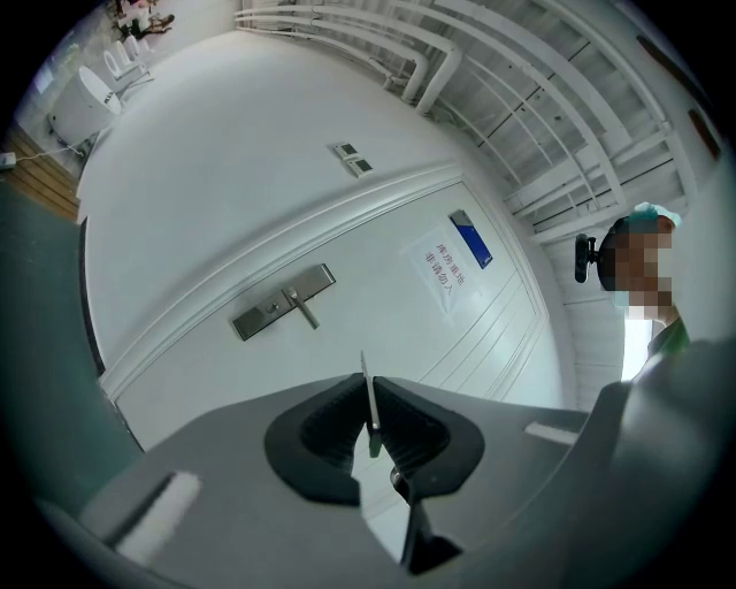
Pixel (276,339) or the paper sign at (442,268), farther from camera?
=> paper sign at (442,268)
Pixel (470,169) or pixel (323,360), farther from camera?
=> pixel (470,169)
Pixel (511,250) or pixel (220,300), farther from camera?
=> pixel (511,250)
